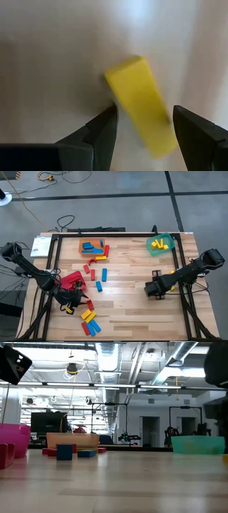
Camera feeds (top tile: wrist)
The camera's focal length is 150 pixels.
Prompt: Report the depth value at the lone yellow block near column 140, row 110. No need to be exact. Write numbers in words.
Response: Ten centimetres

